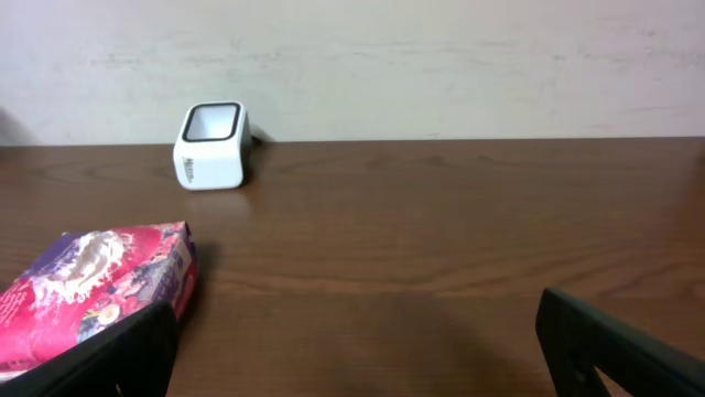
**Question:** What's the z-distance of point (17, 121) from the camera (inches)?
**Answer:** 24.6 in

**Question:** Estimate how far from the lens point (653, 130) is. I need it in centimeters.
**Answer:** 55.7 cm

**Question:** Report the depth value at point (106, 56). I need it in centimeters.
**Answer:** 55.5 cm

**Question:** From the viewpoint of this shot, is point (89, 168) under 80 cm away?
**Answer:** yes

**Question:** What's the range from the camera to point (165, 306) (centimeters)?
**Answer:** 9.1 cm

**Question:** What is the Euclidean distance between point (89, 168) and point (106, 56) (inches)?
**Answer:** 7.0 in

